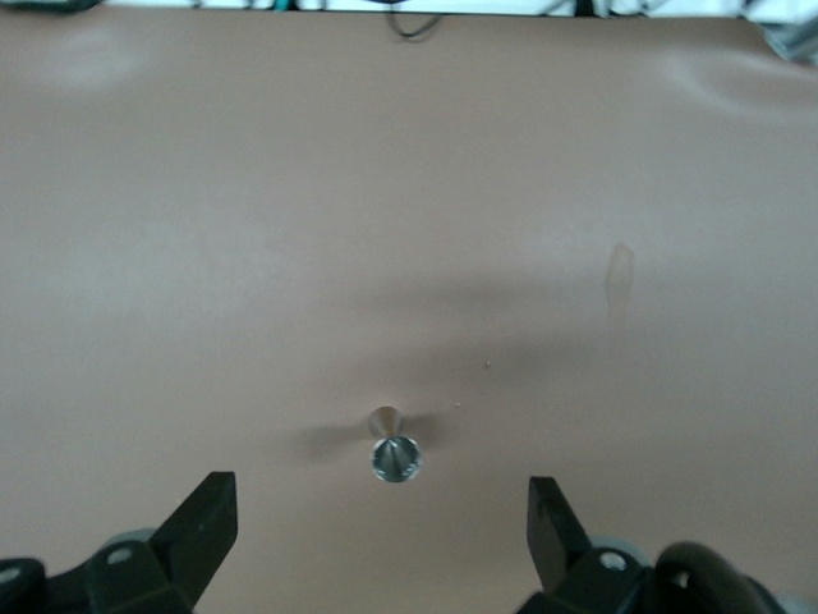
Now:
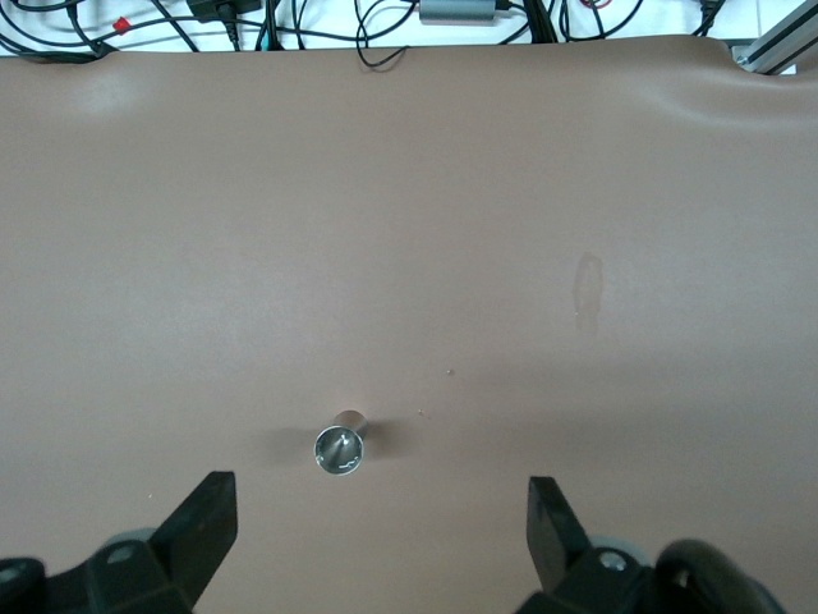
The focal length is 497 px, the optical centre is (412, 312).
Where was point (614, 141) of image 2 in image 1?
[649, 128]
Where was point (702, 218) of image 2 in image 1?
[727, 208]
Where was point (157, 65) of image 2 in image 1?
[156, 21]
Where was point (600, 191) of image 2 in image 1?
[634, 180]
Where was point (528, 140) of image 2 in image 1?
[566, 124]
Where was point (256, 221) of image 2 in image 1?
[280, 208]
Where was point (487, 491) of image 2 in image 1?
[519, 479]
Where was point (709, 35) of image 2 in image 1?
[747, 17]
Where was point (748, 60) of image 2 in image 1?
[784, 47]
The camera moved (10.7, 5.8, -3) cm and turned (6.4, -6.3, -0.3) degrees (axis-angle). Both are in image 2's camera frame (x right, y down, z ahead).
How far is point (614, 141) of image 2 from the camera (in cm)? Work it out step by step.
Same point in image 1: (649, 128)
Lens distortion: small
Without the rotation = (649, 128) rotated by (-6.4, 6.3, 0.3) degrees = (711, 181)
Disparity in x = 711 - 614 = 97 px
Pixels from centre = 711 - 412 = 299 px
Depth = (focal length * move right - pixels from centre * move ahead) / disparity = (497 * 10.7 - 299 * (-3)) / 97 = (5317.9 - (-897)) / 97 = 6214.9 / 97 = 64.1 cm
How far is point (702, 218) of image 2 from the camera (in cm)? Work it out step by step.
Same point in image 1: (727, 208)
Lens distortion: small
Without the rotation = (727, 208) rotated by (-6.4, 6.3, 0.3) degrees = (804, 261)
Disparity in x = 804 - 702 = 102 px
Pixels from centre = 804 - 412 = 392 px
Depth = (focal length * move right - pixels from centre * move ahead) / disparity = (497 * 10.7 - 392 * (-3)) / 102 = (5317.9 - (-1176)) / 102 = 6493.9 / 102 = 63.7 cm
